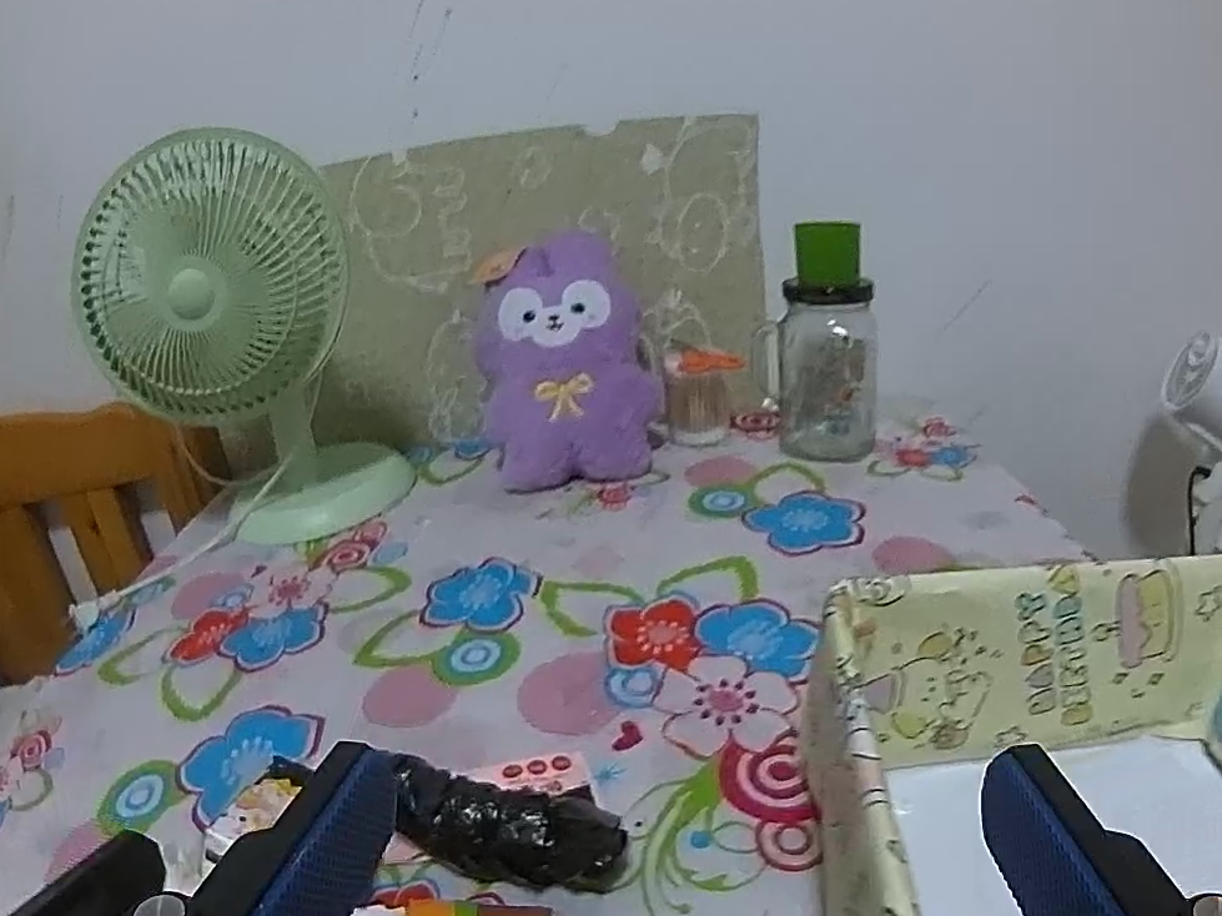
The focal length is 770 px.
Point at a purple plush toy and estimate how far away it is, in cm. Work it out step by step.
Position in the image: (571, 402)
Edge pixels: (480, 368), (636, 350)
Apparent span = sqrt((636 - 480)^2 + (368 - 350)^2) = 157 px
Real span: about 12.7 cm
Distance = focal length * real span / apparent span = 770 * 12.7 / 157 = 62.3 cm
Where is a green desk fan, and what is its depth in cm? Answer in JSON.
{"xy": [210, 250], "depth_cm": 40.6}
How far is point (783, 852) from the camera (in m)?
0.28
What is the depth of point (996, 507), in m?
0.52
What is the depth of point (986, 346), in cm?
71.9
